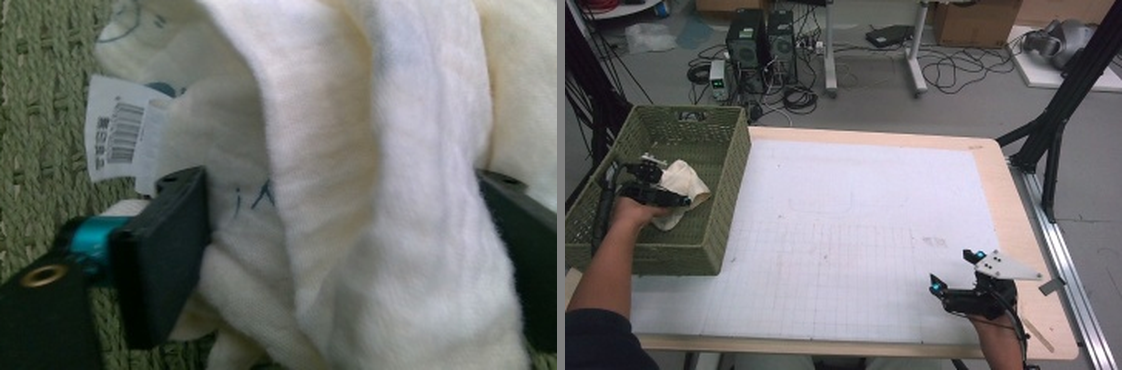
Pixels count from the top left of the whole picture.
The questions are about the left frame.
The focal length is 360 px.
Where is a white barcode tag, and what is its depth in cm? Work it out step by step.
Pixel: (118, 131)
Endpoints: (112, 177), (132, 83)
Size in pixels = √((132 − 112)² + (177 − 83)²) = 96 px
Real size ≈ 3.0 cm
Distance from the camera = focal length × real size ÷ size in pixels = 360 × 3.0 ÷ 96 = 11.2 cm
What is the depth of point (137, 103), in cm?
11.0
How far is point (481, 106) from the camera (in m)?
0.096
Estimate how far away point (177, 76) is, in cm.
10.8
